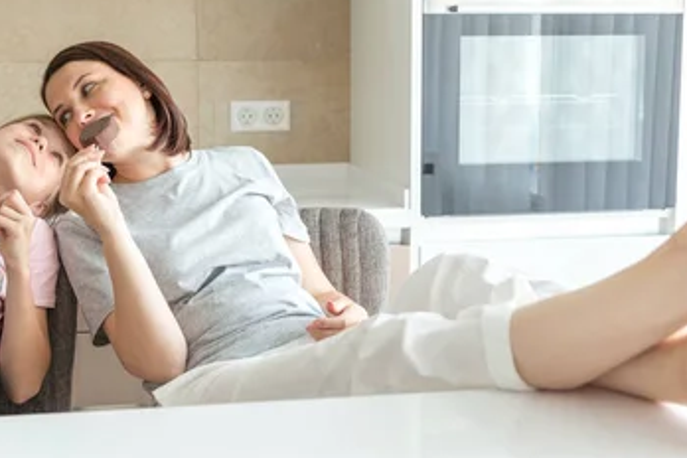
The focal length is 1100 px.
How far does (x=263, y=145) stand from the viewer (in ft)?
9.19

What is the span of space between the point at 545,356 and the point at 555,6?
1529mm

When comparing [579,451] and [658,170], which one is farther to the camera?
[658,170]

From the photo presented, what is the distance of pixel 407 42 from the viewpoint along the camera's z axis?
234 centimetres

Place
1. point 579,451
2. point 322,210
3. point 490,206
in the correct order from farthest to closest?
point 490,206, point 322,210, point 579,451

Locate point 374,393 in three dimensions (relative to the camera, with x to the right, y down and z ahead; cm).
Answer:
(3, 17, 113)

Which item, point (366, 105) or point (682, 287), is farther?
point (366, 105)

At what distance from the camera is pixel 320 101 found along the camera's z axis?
2817 mm

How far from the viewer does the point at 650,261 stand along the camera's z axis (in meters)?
0.99

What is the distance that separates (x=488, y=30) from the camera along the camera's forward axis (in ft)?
7.70

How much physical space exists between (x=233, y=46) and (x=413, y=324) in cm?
175

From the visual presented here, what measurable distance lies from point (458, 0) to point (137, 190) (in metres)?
0.89

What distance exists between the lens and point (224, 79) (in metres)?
2.75

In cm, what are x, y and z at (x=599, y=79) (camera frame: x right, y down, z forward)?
(56, -33, 243)

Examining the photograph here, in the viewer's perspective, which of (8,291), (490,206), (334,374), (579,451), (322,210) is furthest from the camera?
(490,206)

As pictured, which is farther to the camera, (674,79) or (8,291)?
(674,79)

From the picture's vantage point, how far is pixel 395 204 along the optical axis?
2.41 metres

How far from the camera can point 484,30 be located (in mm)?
2343

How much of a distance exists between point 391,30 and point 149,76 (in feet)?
2.60

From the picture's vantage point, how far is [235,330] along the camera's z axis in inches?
64.4

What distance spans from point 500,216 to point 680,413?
1.48 m

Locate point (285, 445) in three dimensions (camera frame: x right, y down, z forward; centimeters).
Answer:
(-5, 17, 87)

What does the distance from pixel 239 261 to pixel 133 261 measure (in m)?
0.23
